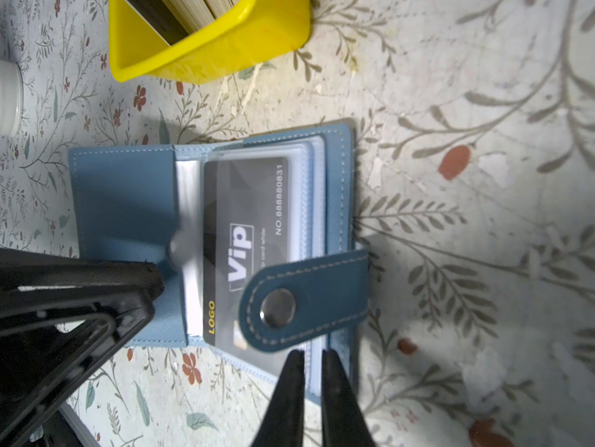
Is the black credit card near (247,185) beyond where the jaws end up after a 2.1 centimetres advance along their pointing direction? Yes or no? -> Yes.
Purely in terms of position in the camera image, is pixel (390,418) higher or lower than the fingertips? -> Pixel (390,418) is lower in the camera image.
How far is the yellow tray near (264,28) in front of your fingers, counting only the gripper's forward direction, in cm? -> That'd be 5.2 centimetres.
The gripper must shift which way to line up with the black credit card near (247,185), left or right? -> Left, as far as I can tell.
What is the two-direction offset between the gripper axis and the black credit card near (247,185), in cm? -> You'd move 2.9 centimetres to the left and 4.1 centimetres up.
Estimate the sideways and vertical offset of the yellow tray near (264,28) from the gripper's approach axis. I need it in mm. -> The alignment correction needed for the yellow tray near (264,28) in the gripper frame is 19 millimetres to the left and 94 millimetres up.
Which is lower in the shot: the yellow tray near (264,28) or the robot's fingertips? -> In the shot, the robot's fingertips appear lower than the yellow tray near (264,28).
